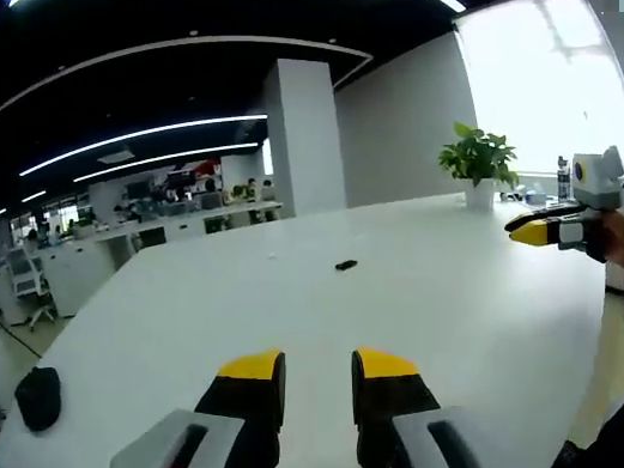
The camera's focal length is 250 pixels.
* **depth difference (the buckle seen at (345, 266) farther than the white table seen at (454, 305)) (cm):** 19
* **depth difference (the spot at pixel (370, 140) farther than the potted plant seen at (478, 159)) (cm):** 229
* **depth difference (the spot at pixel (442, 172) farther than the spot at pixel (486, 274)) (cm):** 201
